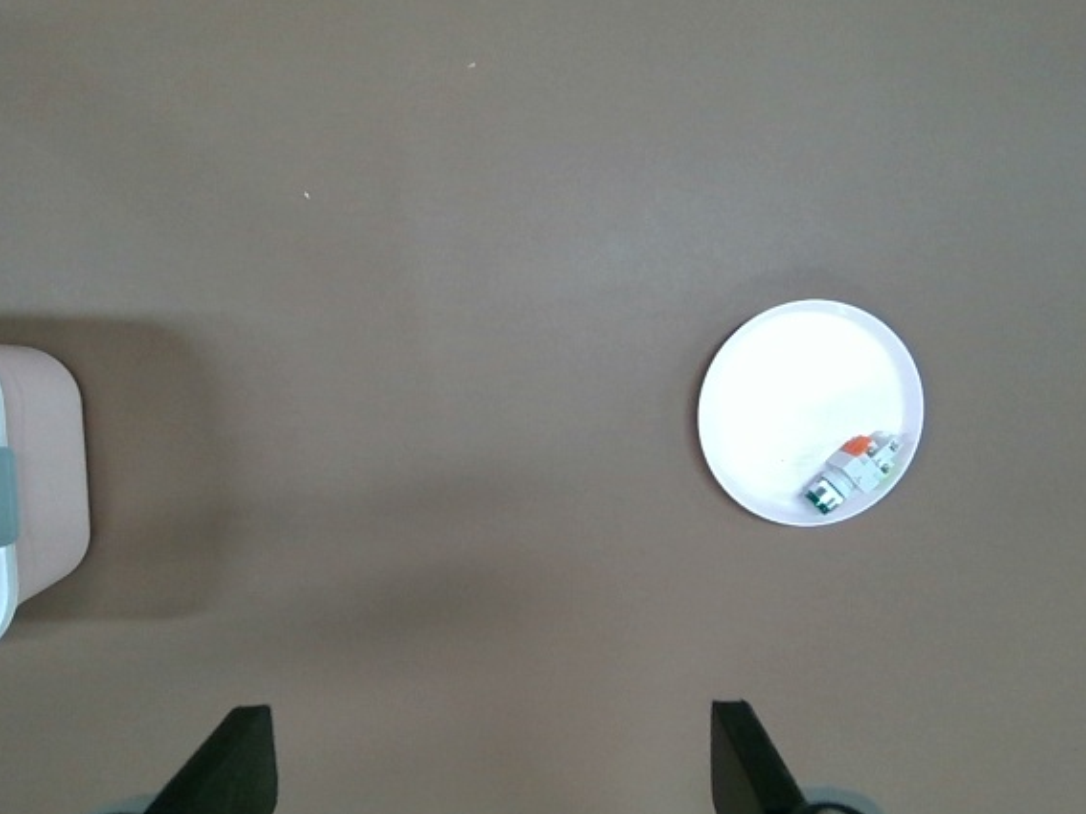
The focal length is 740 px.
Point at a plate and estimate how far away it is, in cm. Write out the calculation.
Location: (813, 376)
Edges: (698, 413), (922, 413)
Apparent size = 922 - 698 = 224 px
Actual size: about 18.5 cm
Depth = focal length * actual size / apparent size = 740 * 18.5 / 224 = 61.1 cm
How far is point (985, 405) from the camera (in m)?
0.618
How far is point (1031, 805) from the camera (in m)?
0.663
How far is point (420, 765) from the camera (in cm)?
65.8
